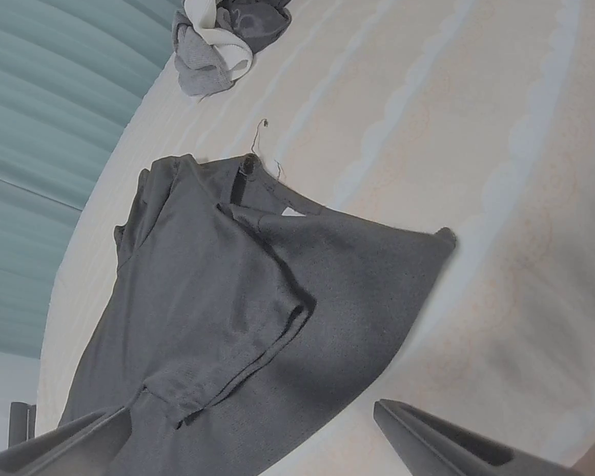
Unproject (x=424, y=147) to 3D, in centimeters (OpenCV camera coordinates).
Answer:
(6.7, -4.7, 13.4)

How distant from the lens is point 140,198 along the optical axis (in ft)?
1.16

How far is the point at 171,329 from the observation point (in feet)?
0.63

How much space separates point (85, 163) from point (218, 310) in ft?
5.33

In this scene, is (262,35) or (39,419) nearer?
(262,35)

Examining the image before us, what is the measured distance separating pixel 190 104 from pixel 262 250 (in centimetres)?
39.5

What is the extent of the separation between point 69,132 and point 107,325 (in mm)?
1424

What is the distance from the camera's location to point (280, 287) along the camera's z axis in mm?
141

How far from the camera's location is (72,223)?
4.277 feet

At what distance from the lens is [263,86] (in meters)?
0.27

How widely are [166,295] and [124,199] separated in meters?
0.38

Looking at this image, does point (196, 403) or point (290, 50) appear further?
point (290, 50)

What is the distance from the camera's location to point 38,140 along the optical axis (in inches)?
38.60

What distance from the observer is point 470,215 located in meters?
0.11

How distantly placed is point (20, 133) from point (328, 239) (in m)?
1.73

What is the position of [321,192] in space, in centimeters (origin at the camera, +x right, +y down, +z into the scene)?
(1.5, -2.8, 16.7)

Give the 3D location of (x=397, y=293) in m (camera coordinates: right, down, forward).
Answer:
(0.043, 0.023, 0.110)

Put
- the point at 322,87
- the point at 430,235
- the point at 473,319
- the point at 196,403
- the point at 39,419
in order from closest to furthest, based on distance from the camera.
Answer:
the point at 473,319, the point at 430,235, the point at 196,403, the point at 322,87, the point at 39,419

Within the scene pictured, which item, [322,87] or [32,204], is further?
[32,204]

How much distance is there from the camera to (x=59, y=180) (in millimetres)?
1147

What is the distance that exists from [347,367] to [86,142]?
66.46 inches

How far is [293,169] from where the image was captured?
0.19 meters

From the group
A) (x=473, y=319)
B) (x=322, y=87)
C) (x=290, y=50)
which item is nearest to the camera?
(x=473, y=319)
